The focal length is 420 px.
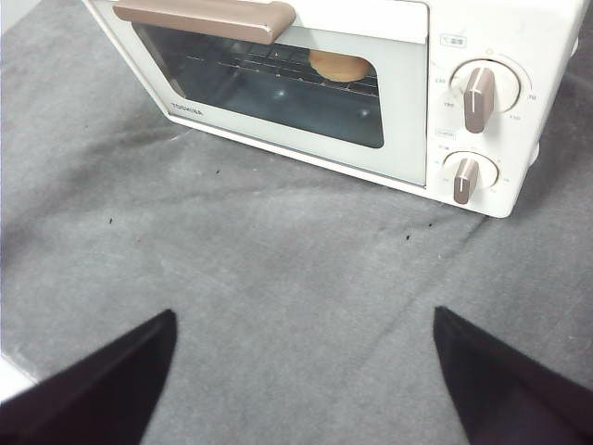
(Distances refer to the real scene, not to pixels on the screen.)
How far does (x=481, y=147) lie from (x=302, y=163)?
0.20 metres

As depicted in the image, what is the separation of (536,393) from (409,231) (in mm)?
296

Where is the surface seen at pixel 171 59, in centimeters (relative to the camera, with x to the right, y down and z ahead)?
(-13.0, -15.9, 41.3)

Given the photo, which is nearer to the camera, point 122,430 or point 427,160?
point 122,430

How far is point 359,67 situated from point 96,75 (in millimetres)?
485

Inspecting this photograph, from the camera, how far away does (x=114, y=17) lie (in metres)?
0.36

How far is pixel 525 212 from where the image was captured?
352 mm

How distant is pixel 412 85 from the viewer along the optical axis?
0.26 metres

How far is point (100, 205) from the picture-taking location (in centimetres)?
47.0

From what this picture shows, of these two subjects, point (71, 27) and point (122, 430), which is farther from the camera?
point (71, 27)

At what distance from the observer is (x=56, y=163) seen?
525mm

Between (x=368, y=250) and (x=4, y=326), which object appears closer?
(x=368, y=250)

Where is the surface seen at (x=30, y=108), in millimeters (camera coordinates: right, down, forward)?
(-393, -161, 601)

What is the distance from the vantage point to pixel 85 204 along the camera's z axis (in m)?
0.48

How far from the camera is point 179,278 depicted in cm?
39.7

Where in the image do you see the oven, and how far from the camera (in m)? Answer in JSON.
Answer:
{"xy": [408, 83], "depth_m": 0.258}

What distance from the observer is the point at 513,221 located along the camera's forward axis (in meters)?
0.35

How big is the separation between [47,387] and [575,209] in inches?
14.97
